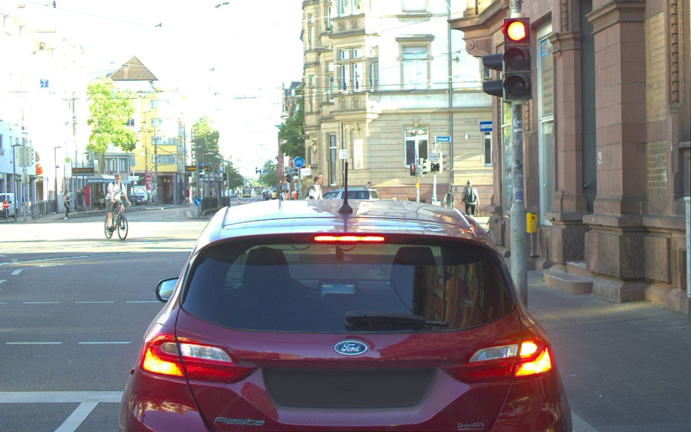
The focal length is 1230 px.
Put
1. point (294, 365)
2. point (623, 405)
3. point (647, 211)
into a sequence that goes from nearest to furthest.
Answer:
point (294, 365) < point (623, 405) < point (647, 211)

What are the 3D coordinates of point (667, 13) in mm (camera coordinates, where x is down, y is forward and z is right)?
(-2247, 14093, 3701)

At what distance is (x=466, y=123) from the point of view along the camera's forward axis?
62359 millimetres

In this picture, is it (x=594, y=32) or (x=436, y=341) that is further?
(x=594, y=32)

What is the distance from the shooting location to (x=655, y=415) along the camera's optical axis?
794 cm

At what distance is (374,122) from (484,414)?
193 feet

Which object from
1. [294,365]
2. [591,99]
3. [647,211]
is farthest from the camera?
[591,99]

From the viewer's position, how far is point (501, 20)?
2391 centimetres

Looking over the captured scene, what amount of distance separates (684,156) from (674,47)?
1.24 meters

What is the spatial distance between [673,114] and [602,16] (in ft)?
12.3

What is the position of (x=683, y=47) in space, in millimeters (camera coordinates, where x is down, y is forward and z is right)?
(-1807, 13654, 3770)

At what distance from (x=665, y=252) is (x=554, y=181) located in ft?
18.9

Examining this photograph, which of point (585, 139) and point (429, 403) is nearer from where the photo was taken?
point (429, 403)

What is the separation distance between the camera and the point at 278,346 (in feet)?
13.7

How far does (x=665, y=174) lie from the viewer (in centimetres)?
1425

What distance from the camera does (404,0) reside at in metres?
62.6

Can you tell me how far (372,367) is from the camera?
13.6ft

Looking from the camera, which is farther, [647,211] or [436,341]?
[647,211]

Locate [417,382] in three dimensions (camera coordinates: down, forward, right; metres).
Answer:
(0.58, 4.24, 0.26)

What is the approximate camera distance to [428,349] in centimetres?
421

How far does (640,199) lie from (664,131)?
837mm

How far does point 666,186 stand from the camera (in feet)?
46.5

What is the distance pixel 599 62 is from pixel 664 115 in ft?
10.4
